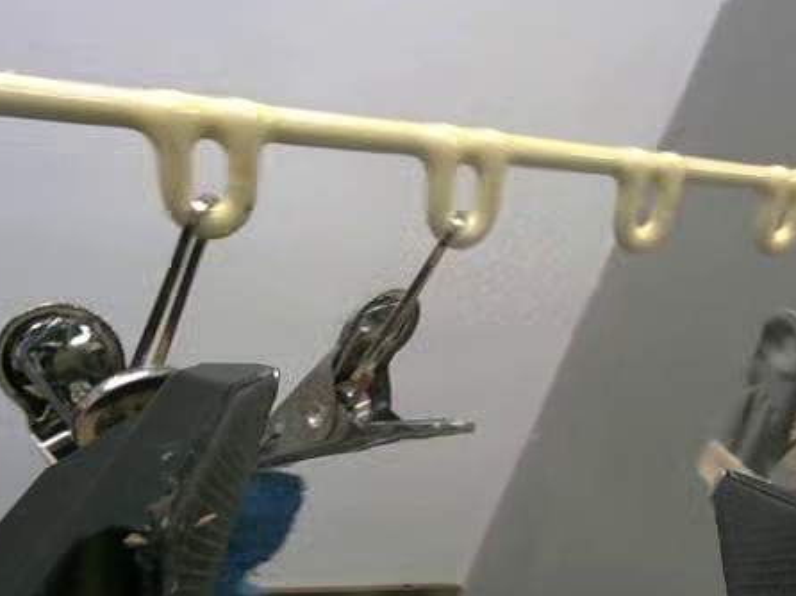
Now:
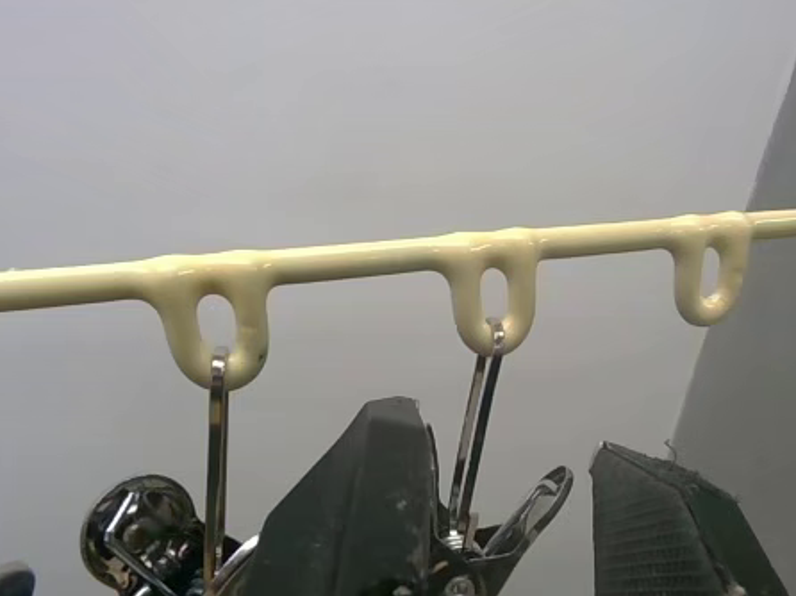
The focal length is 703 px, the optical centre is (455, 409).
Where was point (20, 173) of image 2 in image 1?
out of view
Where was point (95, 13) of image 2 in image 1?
out of view
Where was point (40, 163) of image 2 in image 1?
out of view
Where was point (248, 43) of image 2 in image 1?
out of view
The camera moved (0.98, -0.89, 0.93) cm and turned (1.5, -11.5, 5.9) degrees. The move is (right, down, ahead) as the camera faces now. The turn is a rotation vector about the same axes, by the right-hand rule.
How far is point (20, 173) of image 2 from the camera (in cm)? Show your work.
In image 1: out of view, so can't triangulate
Depth by eye: about 63.2 cm
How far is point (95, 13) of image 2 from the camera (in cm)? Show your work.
In image 1: out of view, so can't triangulate
Depth by eye: about 59.7 cm
